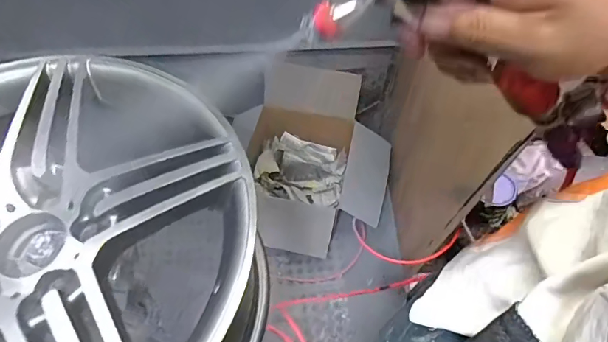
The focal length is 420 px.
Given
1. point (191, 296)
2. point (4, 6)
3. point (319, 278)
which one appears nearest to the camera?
point (191, 296)

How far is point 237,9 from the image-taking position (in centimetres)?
114.9

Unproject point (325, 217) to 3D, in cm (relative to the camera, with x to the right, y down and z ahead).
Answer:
(6.4, 14.3, 128.6)

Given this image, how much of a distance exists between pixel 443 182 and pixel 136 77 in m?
0.905

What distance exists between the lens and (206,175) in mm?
463

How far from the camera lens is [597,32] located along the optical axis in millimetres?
218

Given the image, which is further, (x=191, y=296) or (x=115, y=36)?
(x=115, y=36)

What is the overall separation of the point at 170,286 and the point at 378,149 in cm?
89.2

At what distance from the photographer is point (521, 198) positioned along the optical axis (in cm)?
112.5

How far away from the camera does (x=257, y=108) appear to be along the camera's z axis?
4.643 feet

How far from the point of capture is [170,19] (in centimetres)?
117.1

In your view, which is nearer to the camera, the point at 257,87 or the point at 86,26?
the point at 86,26

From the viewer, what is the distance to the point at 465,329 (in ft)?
0.938

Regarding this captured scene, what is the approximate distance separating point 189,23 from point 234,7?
0.148m

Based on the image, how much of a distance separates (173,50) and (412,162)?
2.640 feet

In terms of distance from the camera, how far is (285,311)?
1.302m

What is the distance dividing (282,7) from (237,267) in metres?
0.882

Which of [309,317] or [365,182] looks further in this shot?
[365,182]

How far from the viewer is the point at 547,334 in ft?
0.745

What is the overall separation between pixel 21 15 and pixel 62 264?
0.978 metres

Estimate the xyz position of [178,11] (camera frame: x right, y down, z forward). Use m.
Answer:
(-0.345, -0.438, 1.152)

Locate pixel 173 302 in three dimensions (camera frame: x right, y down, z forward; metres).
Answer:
(-0.251, 0.252, 0.806)

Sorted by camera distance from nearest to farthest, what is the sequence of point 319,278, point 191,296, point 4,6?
1. point 191,296
2. point 4,6
3. point 319,278
